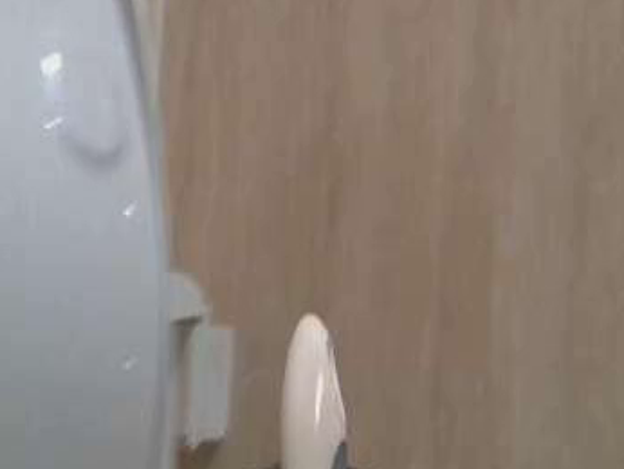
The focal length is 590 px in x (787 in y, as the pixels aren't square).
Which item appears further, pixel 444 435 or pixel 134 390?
pixel 444 435

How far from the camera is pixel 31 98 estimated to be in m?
0.207

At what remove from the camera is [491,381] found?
1.393 feet

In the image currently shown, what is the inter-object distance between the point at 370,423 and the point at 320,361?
0.981 ft

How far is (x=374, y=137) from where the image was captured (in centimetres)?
52.4

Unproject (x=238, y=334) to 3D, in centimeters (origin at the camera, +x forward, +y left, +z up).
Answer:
(56.9, 7.4, -7.4)

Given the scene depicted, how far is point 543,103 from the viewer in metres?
0.443

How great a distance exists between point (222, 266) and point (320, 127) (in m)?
0.145

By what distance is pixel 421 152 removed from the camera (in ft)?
1.621

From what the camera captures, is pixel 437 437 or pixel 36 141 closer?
pixel 36 141

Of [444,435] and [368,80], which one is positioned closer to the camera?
[444,435]

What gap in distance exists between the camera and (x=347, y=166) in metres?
0.535

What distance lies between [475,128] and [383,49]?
110 mm

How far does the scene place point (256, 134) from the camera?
607 mm

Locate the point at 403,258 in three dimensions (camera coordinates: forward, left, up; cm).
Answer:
(48.5, -7.2, -1.6)

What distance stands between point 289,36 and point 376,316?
9.54 inches

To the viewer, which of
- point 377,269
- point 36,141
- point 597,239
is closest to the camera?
point 36,141

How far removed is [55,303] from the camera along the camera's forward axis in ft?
0.664

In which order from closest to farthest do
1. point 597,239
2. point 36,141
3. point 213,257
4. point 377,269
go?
point 36,141 → point 597,239 → point 377,269 → point 213,257

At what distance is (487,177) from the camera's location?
0.457 metres

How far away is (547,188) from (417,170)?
10.4cm

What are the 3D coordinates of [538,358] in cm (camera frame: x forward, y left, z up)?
(41.0, -15.6, -6.5)

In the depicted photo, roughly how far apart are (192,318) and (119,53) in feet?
1.052
